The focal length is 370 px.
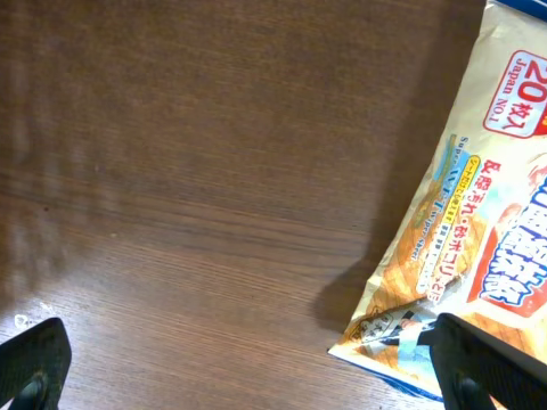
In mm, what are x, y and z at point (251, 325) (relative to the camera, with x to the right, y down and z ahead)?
(-16, 84, 257)

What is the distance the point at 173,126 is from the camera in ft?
0.760

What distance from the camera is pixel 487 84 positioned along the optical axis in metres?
0.187

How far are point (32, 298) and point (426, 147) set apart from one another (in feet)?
0.962

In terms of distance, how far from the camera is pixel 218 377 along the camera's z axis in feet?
0.877

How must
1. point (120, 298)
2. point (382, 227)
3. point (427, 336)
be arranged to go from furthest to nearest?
point (120, 298)
point (382, 227)
point (427, 336)

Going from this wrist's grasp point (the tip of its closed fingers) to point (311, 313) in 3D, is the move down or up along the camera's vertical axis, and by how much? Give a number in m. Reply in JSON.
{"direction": "down", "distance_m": 0.040}

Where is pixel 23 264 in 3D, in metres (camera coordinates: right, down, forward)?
(-0.183, 0.044, 0.259)

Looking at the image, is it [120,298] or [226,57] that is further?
[120,298]

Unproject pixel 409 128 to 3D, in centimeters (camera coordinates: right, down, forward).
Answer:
(8.0, -4.5, 22.3)

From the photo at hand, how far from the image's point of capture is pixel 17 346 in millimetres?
73

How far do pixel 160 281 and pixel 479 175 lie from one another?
0.673 ft

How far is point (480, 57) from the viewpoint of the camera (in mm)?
190

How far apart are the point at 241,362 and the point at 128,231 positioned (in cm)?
12.3

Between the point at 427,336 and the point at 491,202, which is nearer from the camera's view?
the point at 491,202

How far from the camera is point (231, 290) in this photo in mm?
252

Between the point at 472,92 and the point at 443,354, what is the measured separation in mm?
149

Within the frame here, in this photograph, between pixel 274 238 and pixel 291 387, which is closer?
pixel 274 238

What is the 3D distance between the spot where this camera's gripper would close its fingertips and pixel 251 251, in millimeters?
151

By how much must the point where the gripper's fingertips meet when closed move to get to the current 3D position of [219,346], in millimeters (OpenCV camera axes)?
(-33, 67, 167)

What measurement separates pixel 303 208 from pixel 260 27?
0.112m

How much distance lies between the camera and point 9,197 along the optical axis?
24.9 cm

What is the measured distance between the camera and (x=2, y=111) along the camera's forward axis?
0.237 metres

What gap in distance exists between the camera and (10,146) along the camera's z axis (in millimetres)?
241

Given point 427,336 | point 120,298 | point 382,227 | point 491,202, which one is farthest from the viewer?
point 120,298

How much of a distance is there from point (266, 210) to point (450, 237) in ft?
0.350

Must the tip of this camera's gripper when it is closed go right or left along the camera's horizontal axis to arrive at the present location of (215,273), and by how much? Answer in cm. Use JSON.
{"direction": "left", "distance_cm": 3.3}
